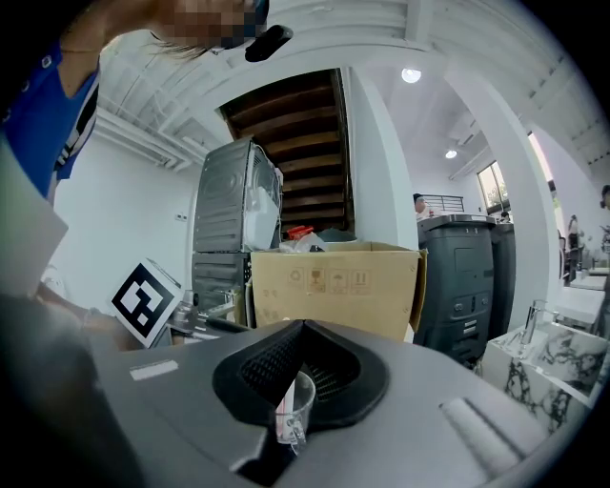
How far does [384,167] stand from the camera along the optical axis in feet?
2.090

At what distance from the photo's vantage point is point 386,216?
0.696 m

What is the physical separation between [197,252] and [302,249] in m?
0.785

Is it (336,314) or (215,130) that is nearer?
(336,314)

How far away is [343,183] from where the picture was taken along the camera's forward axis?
1823 millimetres

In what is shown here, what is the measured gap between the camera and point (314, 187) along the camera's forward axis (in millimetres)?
1929

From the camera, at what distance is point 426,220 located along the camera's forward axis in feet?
2.173

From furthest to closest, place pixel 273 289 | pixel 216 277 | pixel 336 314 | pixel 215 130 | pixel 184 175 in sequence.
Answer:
pixel 184 175 > pixel 215 130 > pixel 216 277 > pixel 273 289 > pixel 336 314

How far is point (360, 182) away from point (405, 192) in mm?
1029

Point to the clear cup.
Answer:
(294, 407)

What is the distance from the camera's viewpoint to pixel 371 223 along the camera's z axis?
1.090 m

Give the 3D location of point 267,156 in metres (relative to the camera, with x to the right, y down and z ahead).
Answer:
(-0.312, -0.742, 1.053)

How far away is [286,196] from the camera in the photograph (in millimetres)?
2222

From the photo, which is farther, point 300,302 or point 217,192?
point 217,192

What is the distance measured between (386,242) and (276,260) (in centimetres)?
60.5

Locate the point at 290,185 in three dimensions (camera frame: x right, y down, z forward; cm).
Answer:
(-21.8, -88.8, 198.0)

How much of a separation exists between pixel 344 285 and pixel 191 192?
2.943 m

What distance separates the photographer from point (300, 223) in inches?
101.53
